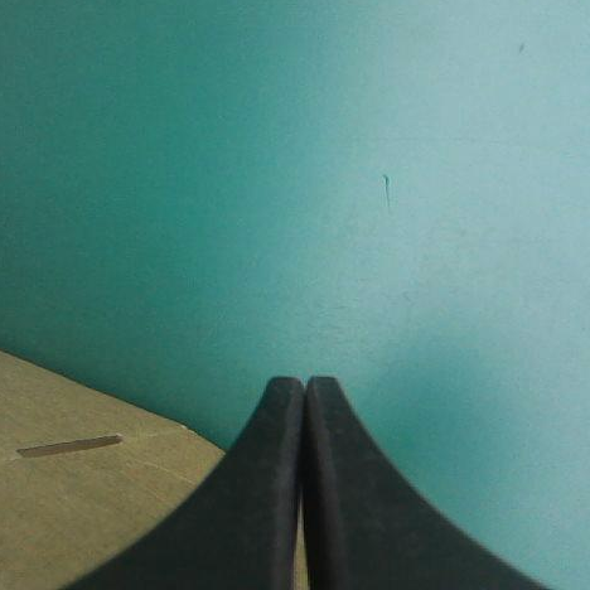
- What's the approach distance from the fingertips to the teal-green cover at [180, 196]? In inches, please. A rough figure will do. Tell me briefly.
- Around 8 inches forward.
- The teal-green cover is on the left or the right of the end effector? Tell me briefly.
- Left, I think.
